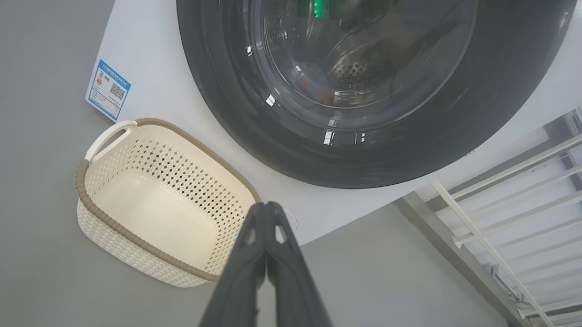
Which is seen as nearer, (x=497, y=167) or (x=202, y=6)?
(x=202, y=6)

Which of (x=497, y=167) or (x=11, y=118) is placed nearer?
(x=11, y=118)

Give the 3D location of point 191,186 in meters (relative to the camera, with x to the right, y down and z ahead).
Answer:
(-0.209, 0.049, 0.529)

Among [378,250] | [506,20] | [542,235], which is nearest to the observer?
[506,20]

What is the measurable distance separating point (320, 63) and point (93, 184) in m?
0.41

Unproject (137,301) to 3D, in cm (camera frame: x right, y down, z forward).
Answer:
(-24.5, 22.1, 38.6)

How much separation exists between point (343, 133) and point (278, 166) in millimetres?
122

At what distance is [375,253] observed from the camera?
40.26 inches

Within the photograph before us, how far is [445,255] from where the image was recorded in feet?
5.02

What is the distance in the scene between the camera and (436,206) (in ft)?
5.13

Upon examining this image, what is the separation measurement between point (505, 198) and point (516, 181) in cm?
11.0

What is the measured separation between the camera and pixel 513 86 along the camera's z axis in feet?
1.05

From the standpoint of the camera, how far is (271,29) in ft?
1.25

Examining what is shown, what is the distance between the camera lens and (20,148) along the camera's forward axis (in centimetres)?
38.1

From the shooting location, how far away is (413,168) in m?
0.41

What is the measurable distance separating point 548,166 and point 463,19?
1.40 meters

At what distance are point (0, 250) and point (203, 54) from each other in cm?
38.9

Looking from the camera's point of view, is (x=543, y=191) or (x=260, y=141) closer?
(x=260, y=141)

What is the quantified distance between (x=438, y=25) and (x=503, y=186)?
4.651 feet

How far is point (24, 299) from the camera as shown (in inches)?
11.52

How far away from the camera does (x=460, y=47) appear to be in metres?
0.33

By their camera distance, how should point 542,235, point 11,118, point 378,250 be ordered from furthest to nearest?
point 542,235 > point 378,250 > point 11,118

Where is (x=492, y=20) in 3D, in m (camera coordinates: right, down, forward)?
(0.234, -0.166, 0.300)
